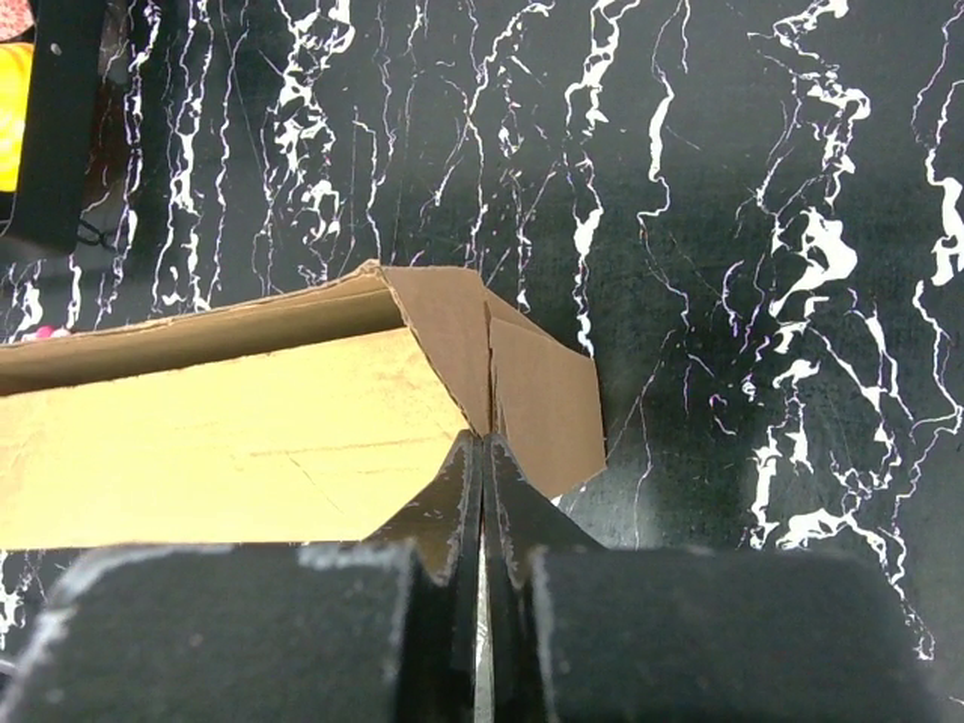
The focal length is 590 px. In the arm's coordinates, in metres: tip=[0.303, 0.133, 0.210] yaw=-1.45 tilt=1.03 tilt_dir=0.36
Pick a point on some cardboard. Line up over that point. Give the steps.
Cardboard: pixel (289, 417)
Where the gripper would land: (597, 440)
Offset right in the image ≈ -0.068 m
Offset up in the image ≈ 0.008 m
Image right, in the arm's axes = (cos(yaw), sin(yaw)) = (cos(-1.45), sin(-1.45)) = (0.121, -0.993)
Image up, in the arm's axes = (-sin(yaw), cos(yaw)) = (0.993, 0.121)
Move = offset right × image right + offset up × image up = -0.068 × (0.121, -0.993) + 0.008 × (0.993, 0.121) = (0.000, 0.068) m
New position = tip + move = (0.303, 0.133) + (0.000, 0.068) = (0.303, 0.201) m
Length of the move = √(0.000² + 0.068²) = 0.068 m
Lined up before the move (within 0.02 m)? 0.068 ≥ 0.02, so no
